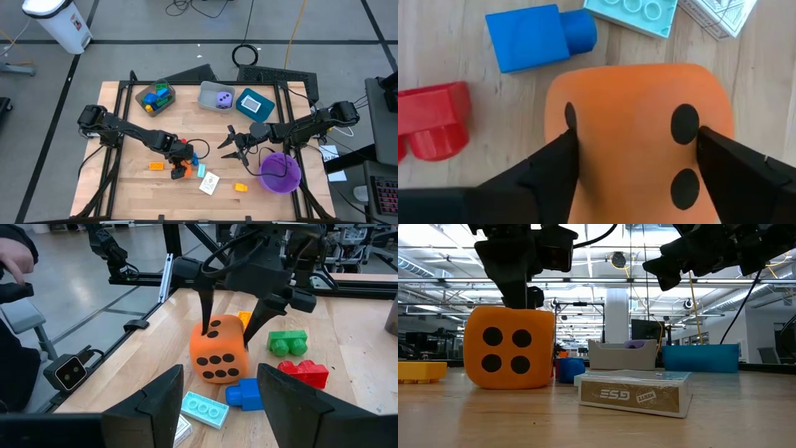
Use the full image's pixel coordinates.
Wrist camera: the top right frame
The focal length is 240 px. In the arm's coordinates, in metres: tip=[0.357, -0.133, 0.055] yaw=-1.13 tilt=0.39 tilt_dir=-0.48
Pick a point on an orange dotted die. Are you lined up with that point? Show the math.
Orange dotted die: at (633, 107)
Where the gripper would land: (635, 135)
Gap right in the picture ≈ -0.009 m
Gap up in the picture ≈ 0.018 m
Picture right, in the arm's axes = (cos(yaw), sin(yaw)) = (cos(-1.13), sin(-1.13)) = (0.427, -0.904)
Picture up, in the arm's axes = (-sin(yaw), cos(yaw)) = (0.904, 0.427)
Move = gap right * picture right + gap up * picture up = -0.009 * (0.427, -0.904) + 0.018 * (0.904, 0.427) = (0.012, 0.016) m
Target = tip + move = (0.357, -0.133) + (0.012, 0.016) = (0.369, -0.117) m
Length of the move = sqrt(0.012^2 + 0.016^2) = 0.02000 m
Lined up (within 0.02 m)? 0.02000 >= 0.02, so no
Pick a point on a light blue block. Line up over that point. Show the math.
Light blue block: at (629, 0)
Where the gripper would land: (635, 135)
Gap right in the picture ≈ 0.019 m (measured parallel to the ground, though from here the point appears left of the landing spot)
Gap up in the picture ≈ 0.075 m
Picture right, in the arm's axes = (cos(yaw), sin(yaw)) = (cos(-1.13), sin(-1.13)) = (0.427, -0.904)
Picture up, in the arm's axes = (-sin(yaw), cos(yaw)) = (0.904, 0.427)
Move = gap right * picture right + gap up * picture up = 0.019 * (0.427, -0.904) + 0.075 * (0.904, 0.427) = (0.076, 0.015) m
Target = tip + move = (0.357, -0.133) + (0.076, 0.015) = (0.433, -0.118) m
Length of the move = sqrt(0.076^2 + 0.015^2) = 0.077 m
Lined up already (within 0.02 m)? 0.077 >= 0.02, so no
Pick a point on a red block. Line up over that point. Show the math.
Red block: at (421, 121)
Where the gripper would land: (635, 135)
Gap right in the picture ≈ -0.096 m
Gap up in the picture ≈ 0.007 m
Picture right, in the arm's axes = (cos(yaw), sin(yaw)) = (cos(-1.13), sin(-1.13)) = (0.427, -0.904)
Picture up, in the arm's axes = (-sin(yaw), cos(yaw)) = (0.904, 0.427)
Move = gap right * picture right + gap up * picture up = -0.096 * (0.427, -0.904) + 0.007 * (0.904, 0.427) = (-0.035, 0.090) m
Target = tip + move = (0.357, -0.133) + (-0.035, 0.090) = (0.322, -0.043) m
Length of the move = sqrt((-0.035)^2 + 0.090^2) = 0.097 m
Lined up already (within 0.02 m)? 0.097 >= 0.02, so no
